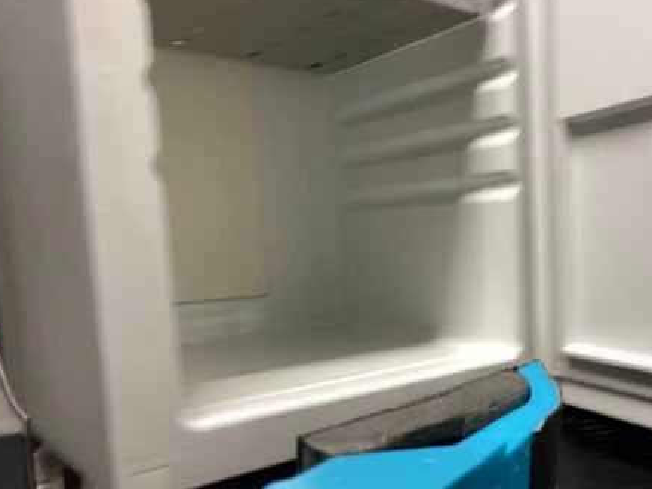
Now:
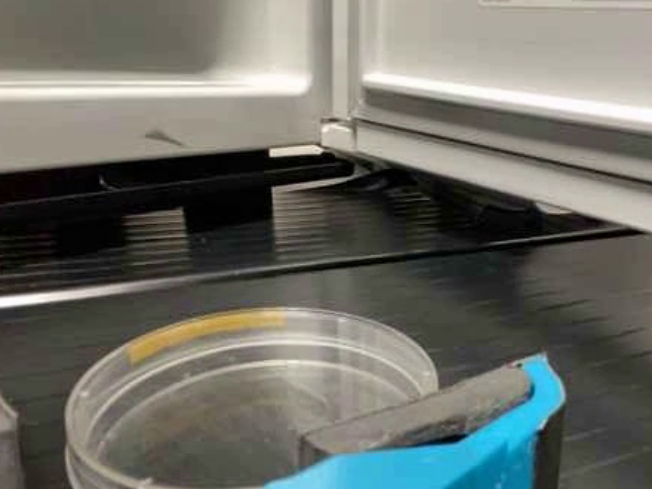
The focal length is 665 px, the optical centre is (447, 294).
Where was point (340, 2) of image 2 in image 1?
[540, 294]
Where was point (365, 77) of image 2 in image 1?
[564, 348]
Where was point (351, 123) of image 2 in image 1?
[553, 382]
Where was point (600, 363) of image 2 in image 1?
out of view
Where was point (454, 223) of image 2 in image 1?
[647, 460]
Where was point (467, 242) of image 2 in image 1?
out of view
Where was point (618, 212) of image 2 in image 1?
out of view
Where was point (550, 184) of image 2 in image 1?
out of view
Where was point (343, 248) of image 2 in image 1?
out of view
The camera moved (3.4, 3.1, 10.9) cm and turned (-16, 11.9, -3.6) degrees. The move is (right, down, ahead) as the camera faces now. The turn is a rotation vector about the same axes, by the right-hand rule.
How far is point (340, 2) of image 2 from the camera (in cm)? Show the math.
Same point in image 1: (540, 294)
Lens distortion: small
Without the rotation = (540, 294) rotated by (16, -11.9, 3.6) degrees = (407, 105)
Parallax in y = 105 - 2 = 103 px
Pixels from centre = 105 - 294 = -189 px
Depth = (focal length * move down - pixels from centre * move ahead) / parallax = (665 * 3.1 - (-189) * 10.9) / 103 = (2061.5 - (-2060.1)) / 103 = 4121.6 / 103 = 40.0 cm
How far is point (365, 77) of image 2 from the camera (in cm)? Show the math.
Same point in image 1: (564, 348)
Lens distortion: small
Without the rotation = (564, 348) rotated by (16, -11.9, 3.6) degrees = (427, 163)
Parallax in y = 163 - 77 = 86 px
Pixels from centre = 163 - 294 = -131 px
Depth = (focal length * move down - pixels from centre * move ahead) / parallax = (665 * 3.1 - (-131) * 10.9) / 86 = (2061.5 - (-1427.9)) / 86 = 3489.4 / 86 = 40.6 cm
